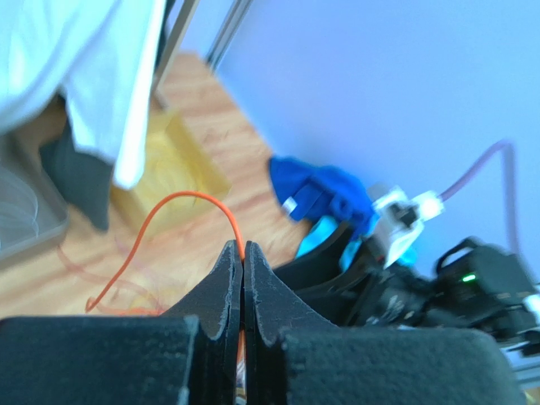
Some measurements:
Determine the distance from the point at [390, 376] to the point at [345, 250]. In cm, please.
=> 37.8cm
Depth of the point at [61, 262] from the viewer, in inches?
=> 19.3in
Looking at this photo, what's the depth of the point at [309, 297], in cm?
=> 34.7cm
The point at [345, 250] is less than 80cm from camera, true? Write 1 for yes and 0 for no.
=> 1
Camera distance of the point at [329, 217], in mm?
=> 788mm
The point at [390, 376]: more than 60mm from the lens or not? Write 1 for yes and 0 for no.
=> 0
